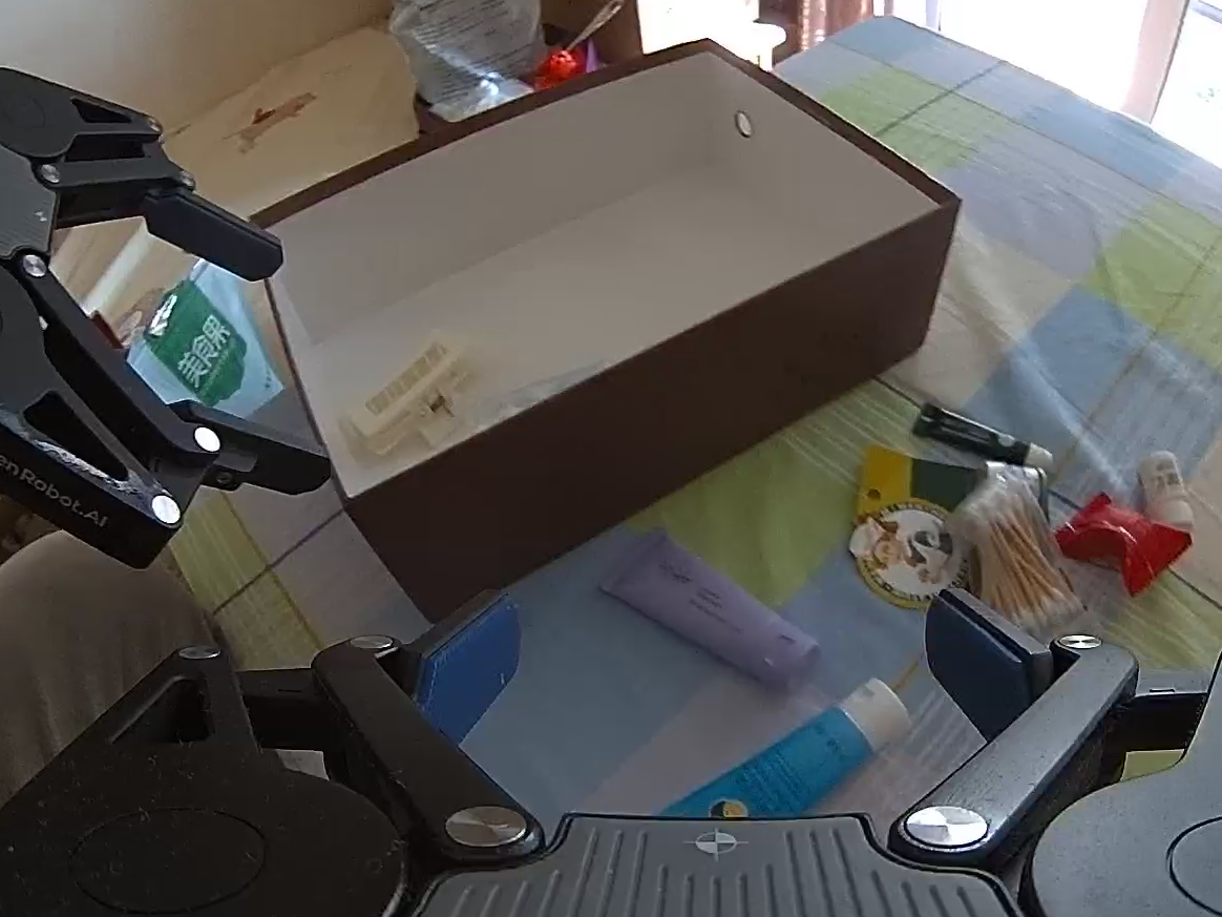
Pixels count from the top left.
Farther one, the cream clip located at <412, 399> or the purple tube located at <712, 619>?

The cream clip.

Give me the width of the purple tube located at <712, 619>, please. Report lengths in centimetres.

Around 4 centimetres.

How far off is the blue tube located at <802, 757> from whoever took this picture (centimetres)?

Around 32 centimetres.

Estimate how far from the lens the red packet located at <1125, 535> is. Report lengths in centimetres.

Around 36 centimetres.

